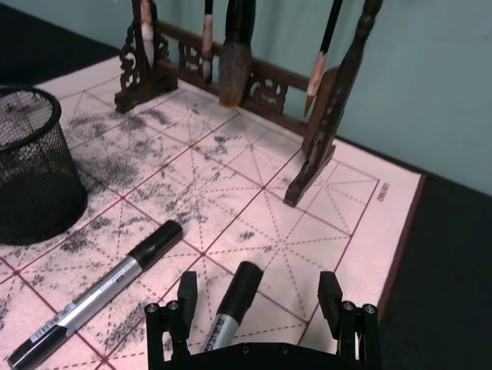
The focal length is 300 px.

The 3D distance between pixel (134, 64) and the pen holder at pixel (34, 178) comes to 21.6 cm.
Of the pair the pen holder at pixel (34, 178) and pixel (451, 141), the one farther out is pixel (451, 141).
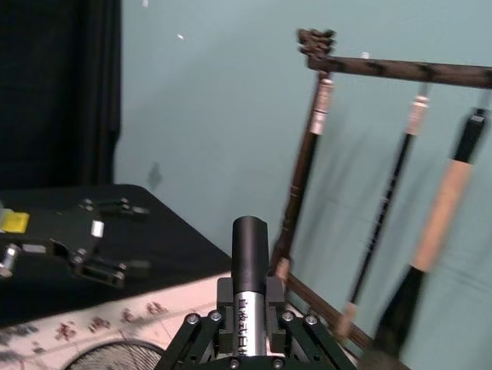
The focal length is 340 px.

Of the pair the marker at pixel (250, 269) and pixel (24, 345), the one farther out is pixel (24, 345).
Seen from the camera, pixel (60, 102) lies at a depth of 87.6 cm.
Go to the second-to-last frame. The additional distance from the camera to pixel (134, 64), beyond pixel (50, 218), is 13.3 cm.
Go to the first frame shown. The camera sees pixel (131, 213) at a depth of 28.1 cm.
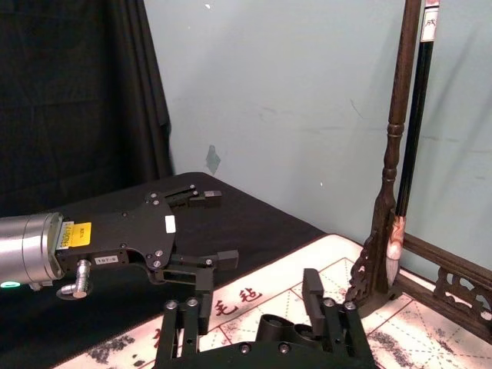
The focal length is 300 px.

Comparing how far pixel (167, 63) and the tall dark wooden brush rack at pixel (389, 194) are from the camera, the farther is pixel (167, 63).
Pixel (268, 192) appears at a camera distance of 60.1 cm.
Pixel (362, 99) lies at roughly 39.2 cm from the camera.
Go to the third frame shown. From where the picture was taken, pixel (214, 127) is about 69.2 cm away.
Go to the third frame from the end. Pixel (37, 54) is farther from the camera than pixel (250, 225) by 20.1 cm.
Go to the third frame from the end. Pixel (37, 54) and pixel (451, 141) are 61.3 cm apart.
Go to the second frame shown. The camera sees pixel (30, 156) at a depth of 86.5 cm.
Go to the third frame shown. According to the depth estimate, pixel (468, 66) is 29.1 cm from the camera.
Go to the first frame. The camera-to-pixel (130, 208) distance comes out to 28.4 cm.
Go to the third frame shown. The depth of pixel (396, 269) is 27.7 cm.
